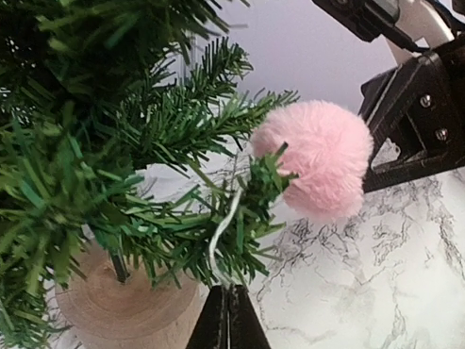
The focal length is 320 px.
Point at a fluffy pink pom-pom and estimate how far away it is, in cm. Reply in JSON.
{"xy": [327, 138], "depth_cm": 12.8}
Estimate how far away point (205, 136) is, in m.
0.175
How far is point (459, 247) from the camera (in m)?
0.279
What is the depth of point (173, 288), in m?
0.202
